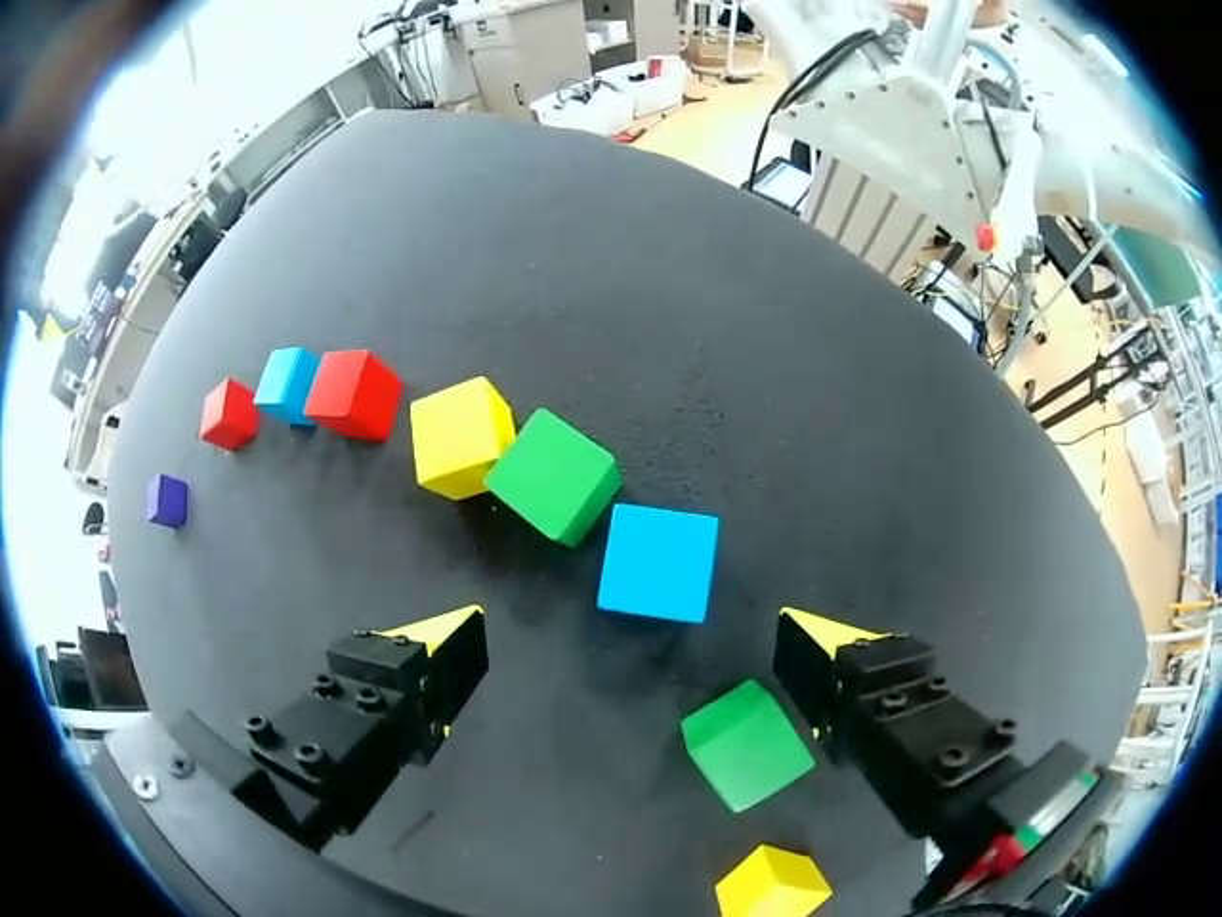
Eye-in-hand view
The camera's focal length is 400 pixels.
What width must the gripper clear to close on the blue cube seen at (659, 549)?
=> Approx. 3.0 centimetres
